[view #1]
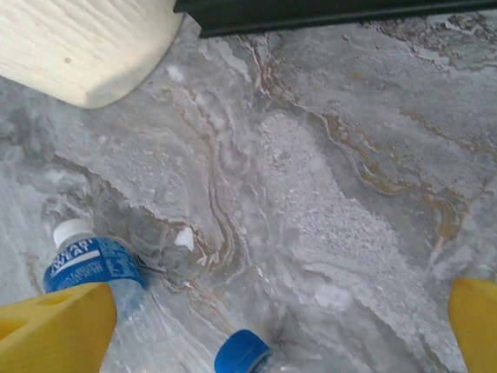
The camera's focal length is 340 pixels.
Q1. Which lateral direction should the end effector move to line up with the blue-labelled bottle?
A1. Left.

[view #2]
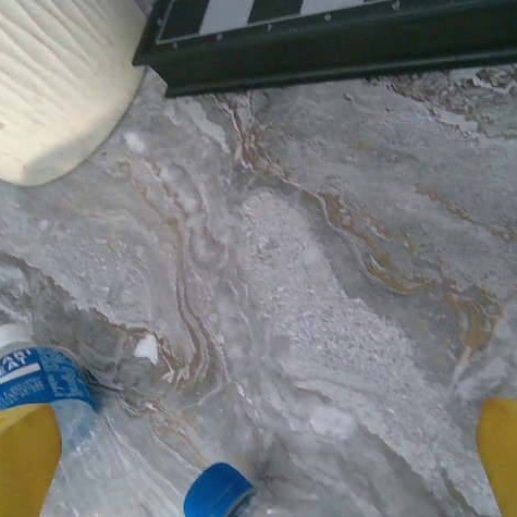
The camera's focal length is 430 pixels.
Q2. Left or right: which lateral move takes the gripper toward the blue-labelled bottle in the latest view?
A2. Left.

